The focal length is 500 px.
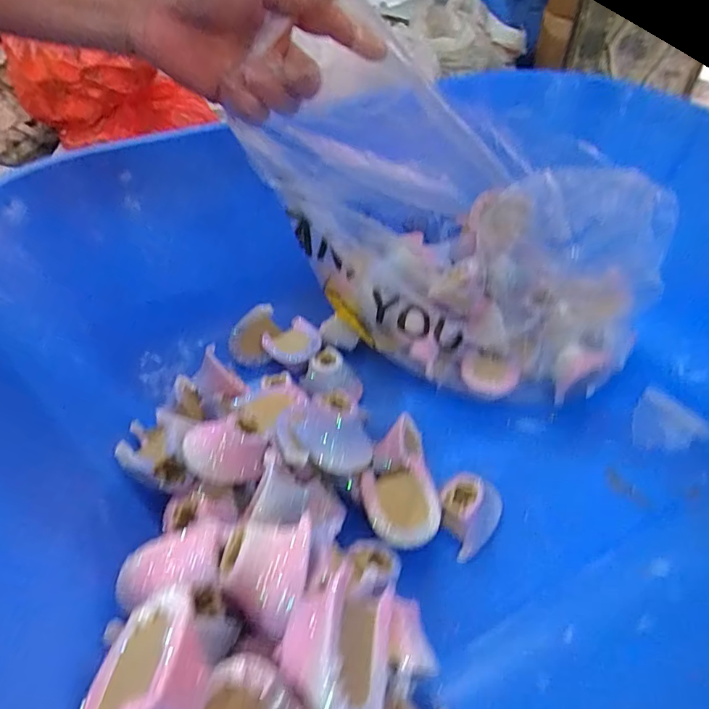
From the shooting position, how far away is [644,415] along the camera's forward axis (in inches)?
15.63

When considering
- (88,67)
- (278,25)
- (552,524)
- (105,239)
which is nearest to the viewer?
(278,25)

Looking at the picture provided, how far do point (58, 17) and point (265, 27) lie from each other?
111 millimetres

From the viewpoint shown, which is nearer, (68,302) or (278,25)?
(278,25)

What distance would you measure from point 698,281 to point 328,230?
0.326m

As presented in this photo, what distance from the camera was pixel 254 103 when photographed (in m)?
0.309

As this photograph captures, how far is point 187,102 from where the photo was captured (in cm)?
110.3

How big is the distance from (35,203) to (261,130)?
0.629 ft

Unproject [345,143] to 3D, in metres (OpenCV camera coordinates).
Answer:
(-0.006, -0.149, 0.356)

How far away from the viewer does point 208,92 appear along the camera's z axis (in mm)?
312

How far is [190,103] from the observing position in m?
1.101

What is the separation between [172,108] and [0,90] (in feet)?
1.059

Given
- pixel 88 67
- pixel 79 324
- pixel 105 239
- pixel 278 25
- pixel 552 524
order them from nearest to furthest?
1. pixel 278 25
2. pixel 552 524
3. pixel 79 324
4. pixel 105 239
5. pixel 88 67

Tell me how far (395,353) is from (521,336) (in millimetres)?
99

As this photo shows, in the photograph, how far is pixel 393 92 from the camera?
0.338 m

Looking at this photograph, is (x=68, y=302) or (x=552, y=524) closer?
(x=552, y=524)

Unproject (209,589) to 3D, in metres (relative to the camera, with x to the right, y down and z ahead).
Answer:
(-0.064, 0.103, 0.220)

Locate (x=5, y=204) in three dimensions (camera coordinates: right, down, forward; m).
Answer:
(-0.242, -0.104, 0.349)

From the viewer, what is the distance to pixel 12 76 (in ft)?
3.191

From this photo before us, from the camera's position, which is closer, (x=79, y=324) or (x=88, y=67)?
(x=79, y=324)

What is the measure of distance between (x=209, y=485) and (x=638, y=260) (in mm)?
369

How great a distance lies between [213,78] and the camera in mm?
297

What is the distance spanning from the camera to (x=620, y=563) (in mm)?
316
